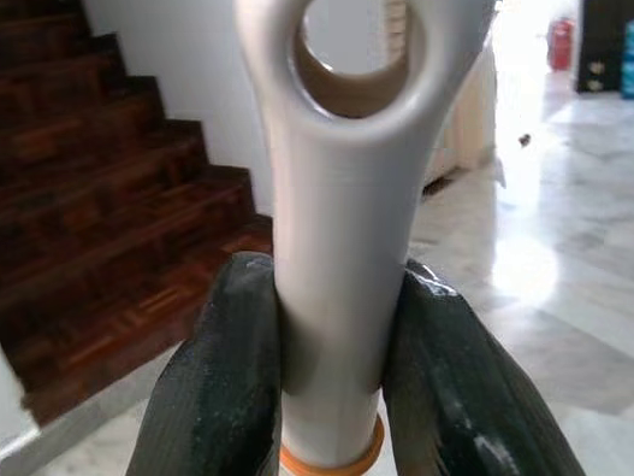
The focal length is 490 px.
How much depth separates pixel 366,329 from pixel 615,445? Use a full sentence.
Answer:
From the camera, pixel 615,445 is more distant than pixel 366,329 by 863 millimeters.
how far away is pixel 306,347 from the camera in this shot
Use a full sentence.
Answer:
Pixel 306,347 lies at roughly 80 millimeters from the camera.
What is the depth value of pixel 304,356? Use a full sentence.
Answer:
From the lens, pixel 304,356 is about 81 millimeters away.
How far away from the viewer does pixel 330,303 sit? Use a full sentence.
Answer:
In camera coordinates, pixel 330,303 has a depth of 73 millimeters.
How far off is pixel 306,347 from pixel 304,356? Use a full sentence.
Answer:
The estimated distance from pixel 306,347 to pixel 304,356 is 2 millimeters.
please estimate depth for pixel 288,242
Use a full sentence.
Answer:
The z-distance from the camera to pixel 288,242 is 71 millimeters.
Compute the depth of pixel 294,270 in camera coordinates. Use a full sentence.
Answer:
Pixel 294,270 is at a depth of 73 millimeters.
